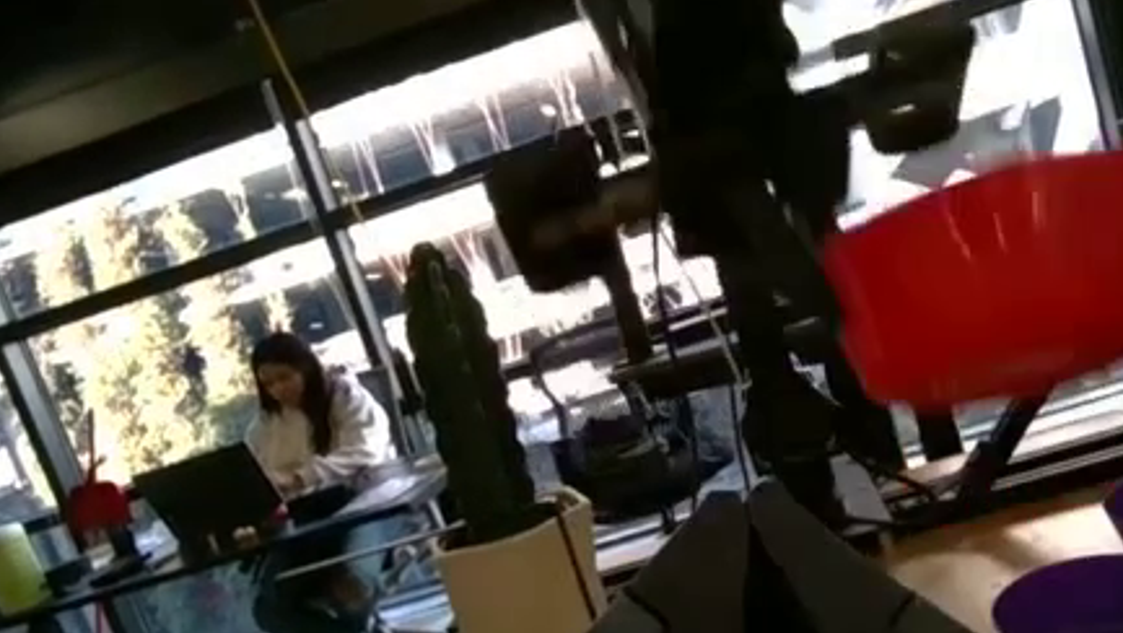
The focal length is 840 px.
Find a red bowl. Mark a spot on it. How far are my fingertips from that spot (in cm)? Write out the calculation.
Where the fingertips would meet: pixel (745, 523), depth: about 11.0 cm
Red bowl: pixel (1007, 286), depth: about 24.3 cm
Forward = object depth - fingertip depth = 24.3 - 11.0 = 13.3 cm
Right of the fingertips: about 8.9 cm
Down from the fingertips: about -4.5 cm
Straight-line distance = sqrt(forward^2 + right^2 + down^2) = sqrt(13.3^2 + 8.9^2 + (-4.5)^2) = 16.6 cm
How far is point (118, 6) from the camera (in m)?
2.768
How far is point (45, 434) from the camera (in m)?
3.306
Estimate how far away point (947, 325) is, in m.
0.254
